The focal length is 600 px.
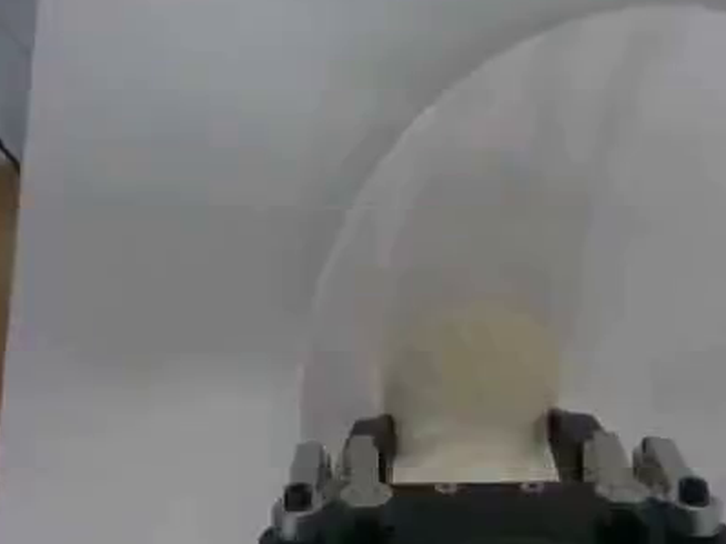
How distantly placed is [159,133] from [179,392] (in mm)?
98

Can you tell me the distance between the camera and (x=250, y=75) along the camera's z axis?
23.7cm

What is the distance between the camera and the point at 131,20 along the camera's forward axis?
23.6 centimetres

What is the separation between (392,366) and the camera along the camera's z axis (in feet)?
0.744

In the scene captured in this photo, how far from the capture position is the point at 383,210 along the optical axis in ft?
0.720

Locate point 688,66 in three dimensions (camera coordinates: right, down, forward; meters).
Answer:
(0.129, -0.082, 0.222)

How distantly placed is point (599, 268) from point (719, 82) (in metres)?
0.089

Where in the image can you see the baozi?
[470, 372]

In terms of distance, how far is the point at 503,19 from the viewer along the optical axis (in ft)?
0.790

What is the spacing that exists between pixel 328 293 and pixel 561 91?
0.118 meters

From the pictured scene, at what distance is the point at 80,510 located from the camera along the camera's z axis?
0.777 ft

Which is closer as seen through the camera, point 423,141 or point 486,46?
point 423,141

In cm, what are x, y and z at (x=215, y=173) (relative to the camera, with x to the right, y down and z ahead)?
(-5.5, -3.7, 23.7)

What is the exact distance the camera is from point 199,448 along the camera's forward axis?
0.780 ft

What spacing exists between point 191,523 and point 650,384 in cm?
19.6

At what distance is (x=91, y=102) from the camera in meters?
0.236
